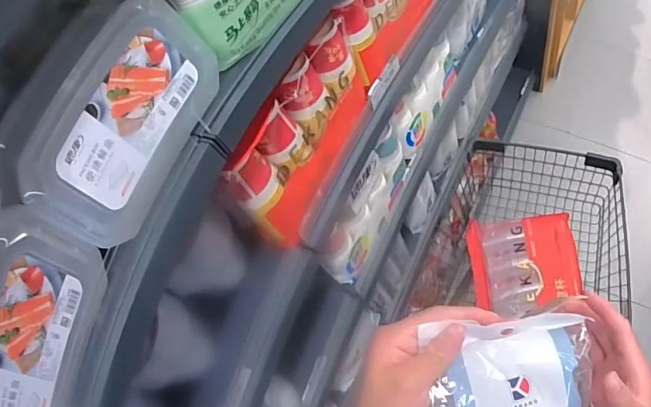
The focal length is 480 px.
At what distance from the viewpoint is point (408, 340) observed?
0.339m

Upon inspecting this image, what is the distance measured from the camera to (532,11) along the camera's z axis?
5.164ft

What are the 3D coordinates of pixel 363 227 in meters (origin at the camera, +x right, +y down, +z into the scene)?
(0.077, 0.048, 0.951)

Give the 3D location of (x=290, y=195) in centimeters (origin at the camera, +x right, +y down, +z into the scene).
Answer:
(-5.0, -1.3, 69.4)

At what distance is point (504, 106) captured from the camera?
1763 mm

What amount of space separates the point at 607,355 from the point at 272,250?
0.517 metres

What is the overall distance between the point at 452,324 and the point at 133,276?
310 mm

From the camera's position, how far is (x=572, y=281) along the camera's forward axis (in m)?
1.047

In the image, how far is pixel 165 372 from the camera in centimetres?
63.7

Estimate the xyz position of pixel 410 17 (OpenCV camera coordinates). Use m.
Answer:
(0.131, -0.350, 0.837)

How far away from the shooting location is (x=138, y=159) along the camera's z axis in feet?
1.431

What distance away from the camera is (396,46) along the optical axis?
32.49 inches

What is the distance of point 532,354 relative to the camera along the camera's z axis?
0.324 meters

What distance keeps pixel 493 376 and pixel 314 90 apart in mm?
472

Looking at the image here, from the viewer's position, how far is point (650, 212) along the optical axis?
1.587 meters
